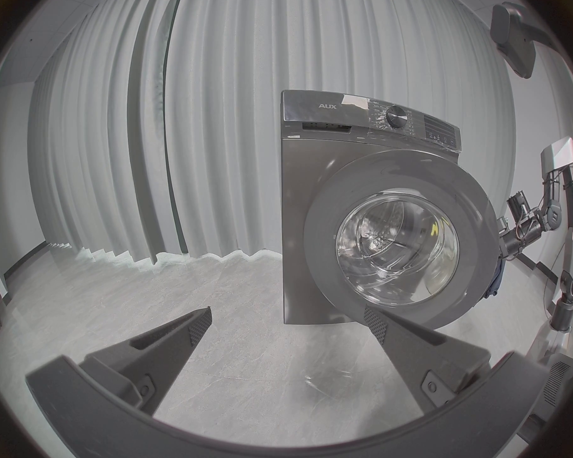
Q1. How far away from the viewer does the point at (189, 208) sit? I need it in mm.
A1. Roughly 974mm from the viewpoint.

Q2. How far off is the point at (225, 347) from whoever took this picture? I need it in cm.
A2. The point at (225, 347) sits about 54.5cm away.

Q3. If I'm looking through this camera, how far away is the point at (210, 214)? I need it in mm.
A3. Close to 999mm.

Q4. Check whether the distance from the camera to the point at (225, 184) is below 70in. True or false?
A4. true

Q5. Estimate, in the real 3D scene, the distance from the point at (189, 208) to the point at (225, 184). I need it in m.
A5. I'd say 0.286m.

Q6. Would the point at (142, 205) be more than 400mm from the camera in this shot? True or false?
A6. true

